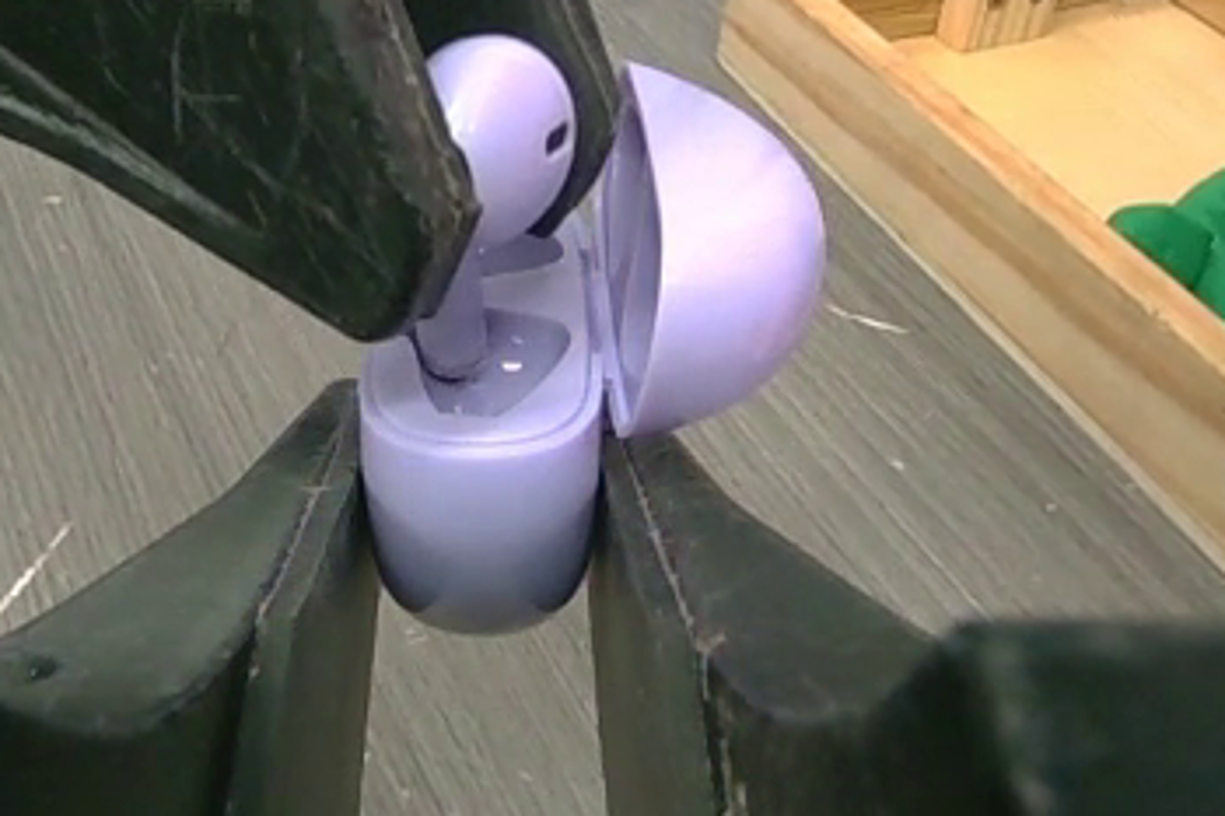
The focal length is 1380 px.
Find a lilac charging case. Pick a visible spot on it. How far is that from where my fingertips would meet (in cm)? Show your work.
Where the fingertips would meet: pixel (482, 415), depth ≈ 14.9 cm
Lilac charging case: pixel (666, 302), depth ≈ 10.3 cm
Forward = object depth − fingertip depth = 10.3 − 14.9 = -4.6 cm
Right of the fingertips ≈ 1.4 cm
Down from the fingertips ≈ -1.4 cm
Total distance = √(forward² + right² + down²) = √((-4.6)² + 1.4² + (-1.4)²) = 5.0 cm
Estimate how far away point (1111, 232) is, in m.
0.39
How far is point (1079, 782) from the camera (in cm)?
3.2
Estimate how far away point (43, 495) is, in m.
0.36
